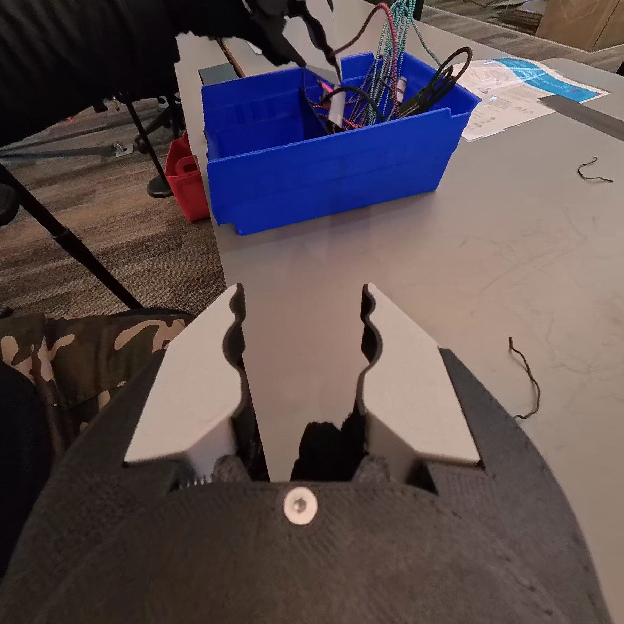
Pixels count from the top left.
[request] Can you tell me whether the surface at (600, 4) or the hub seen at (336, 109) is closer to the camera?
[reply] The hub seen at (336, 109) is in front.
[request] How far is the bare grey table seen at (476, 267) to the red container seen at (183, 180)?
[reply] It's about 138.1 cm.
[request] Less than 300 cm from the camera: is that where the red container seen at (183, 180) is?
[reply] yes
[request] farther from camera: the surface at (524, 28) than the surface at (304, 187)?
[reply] yes
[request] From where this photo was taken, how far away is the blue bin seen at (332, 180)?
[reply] Maybe 31.4 cm.
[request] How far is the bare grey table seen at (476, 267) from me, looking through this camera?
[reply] Maybe 29.9 cm.
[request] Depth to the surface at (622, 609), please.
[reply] Close to 15.7 cm.
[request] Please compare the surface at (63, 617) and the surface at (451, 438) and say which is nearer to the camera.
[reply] The surface at (63, 617), it seems.
